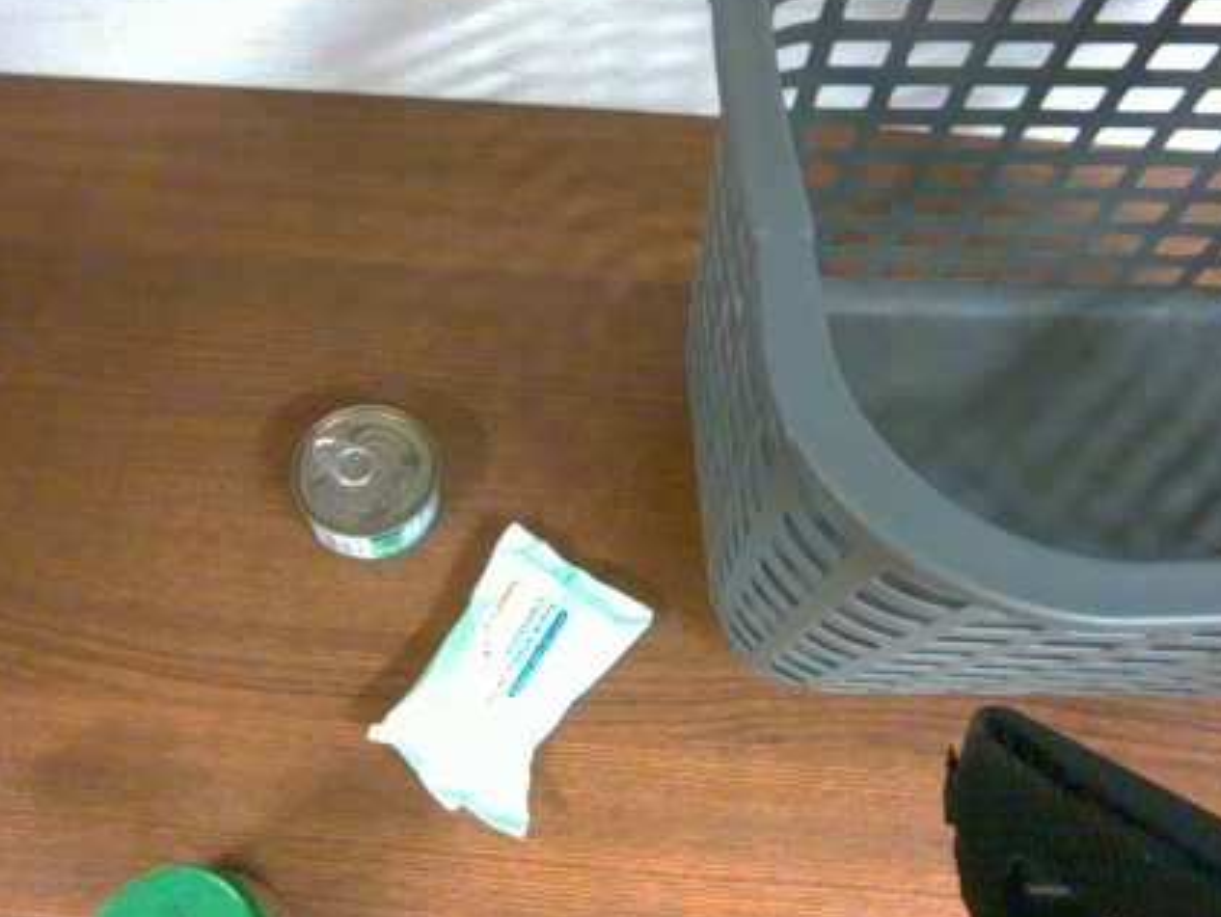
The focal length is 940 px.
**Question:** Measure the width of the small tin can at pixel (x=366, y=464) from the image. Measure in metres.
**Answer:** 0.074 m

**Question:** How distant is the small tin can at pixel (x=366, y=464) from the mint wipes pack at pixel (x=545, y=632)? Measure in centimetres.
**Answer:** 12.5 cm

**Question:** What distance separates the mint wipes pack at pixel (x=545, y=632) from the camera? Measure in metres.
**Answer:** 0.449 m

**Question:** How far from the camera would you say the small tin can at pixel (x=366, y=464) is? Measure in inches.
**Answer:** 19.1 in

